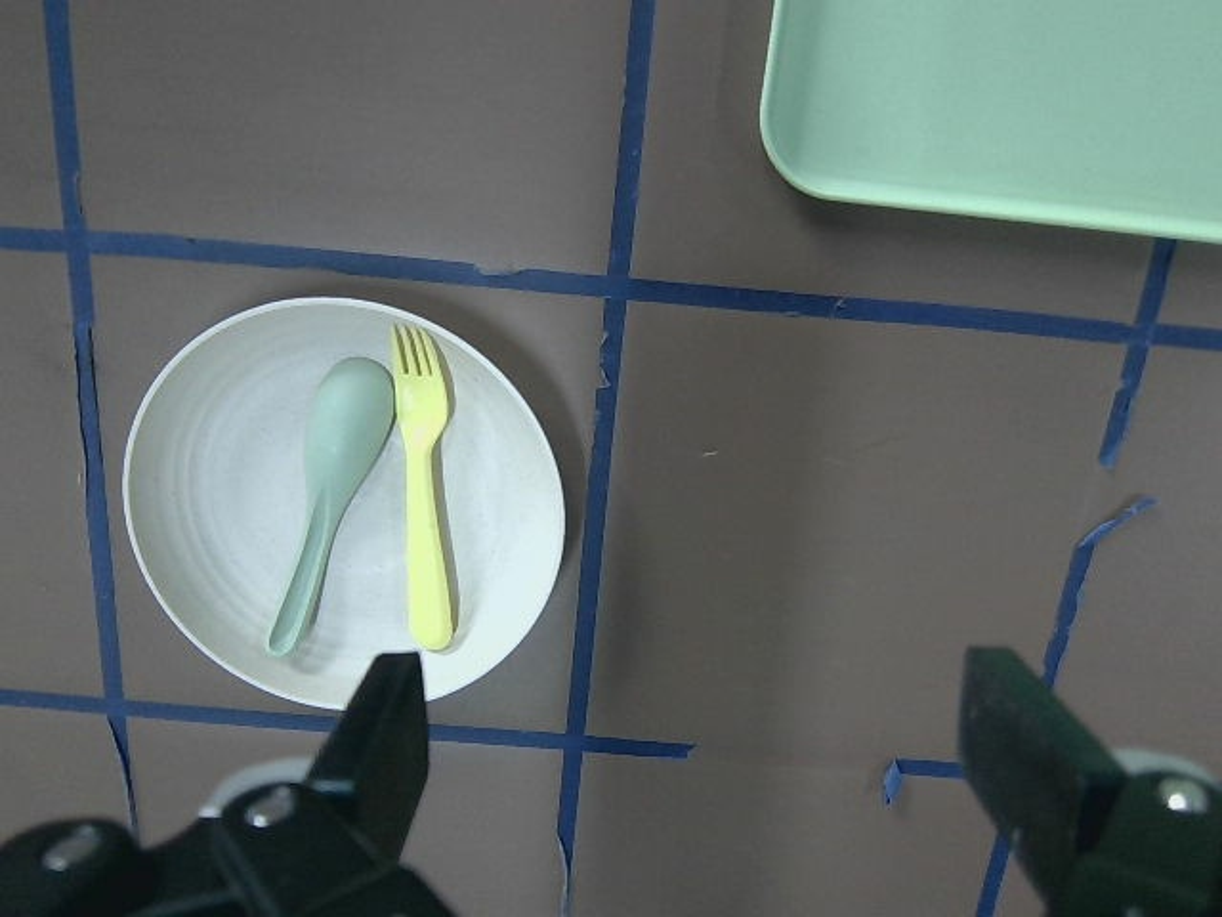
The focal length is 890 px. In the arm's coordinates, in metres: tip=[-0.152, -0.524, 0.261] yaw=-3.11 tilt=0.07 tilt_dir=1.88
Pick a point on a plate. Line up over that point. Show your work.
Plate: at (210, 497)
Spot straight below the gripper: (652, 384)
Error right in the image ≈ -0.208 m
Error up in the image ≈ -0.048 m
Image right, in the arm's axes = (cos(yaw), sin(yaw)) = (cos(-3.11), sin(-3.11)) = (-1.000, -0.032)
Image up, in the arm's axes = (-sin(yaw), cos(yaw)) = (0.032, -1.000)
Move = error right × image right + error up × image up = -0.208 × (-1.000, -0.032) + (-0.048) × (0.032, -1.000) = (0.206, 0.055) m
Goal = tip + move = (-0.152, -0.524) + (0.206, 0.055) = (0.054, -0.469) m
Length of the move = √(0.206² + 0.055²) = 0.213 m
Lined up already (within 0.02 m)? 0.213 ≥ 0.02, so no
